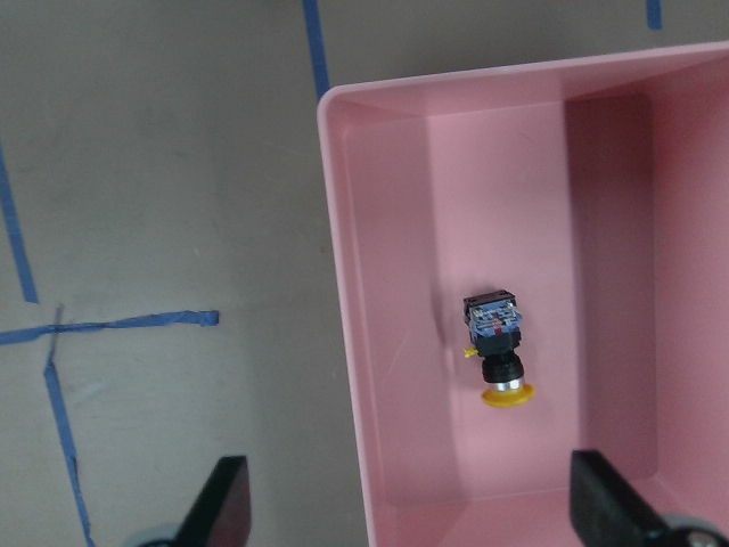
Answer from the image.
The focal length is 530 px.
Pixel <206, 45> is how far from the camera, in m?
I'd estimate 0.368m.

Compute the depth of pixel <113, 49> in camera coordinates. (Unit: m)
Depth: 0.368m.

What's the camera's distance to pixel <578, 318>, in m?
I'd say 0.401m.

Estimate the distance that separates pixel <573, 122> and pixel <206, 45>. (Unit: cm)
It's about 26.4cm.

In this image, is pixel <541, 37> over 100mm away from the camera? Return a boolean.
True

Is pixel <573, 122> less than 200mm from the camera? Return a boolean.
False

